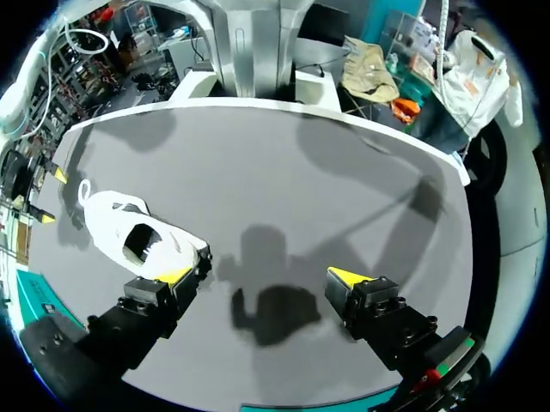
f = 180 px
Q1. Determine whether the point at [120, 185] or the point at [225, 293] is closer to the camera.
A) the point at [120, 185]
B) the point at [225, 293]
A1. B) the point at [225, 293]

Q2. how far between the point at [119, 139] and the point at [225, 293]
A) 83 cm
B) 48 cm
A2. B) 48 cm

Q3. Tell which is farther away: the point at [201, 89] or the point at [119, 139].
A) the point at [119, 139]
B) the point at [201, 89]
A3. B) the point at [201, 89]

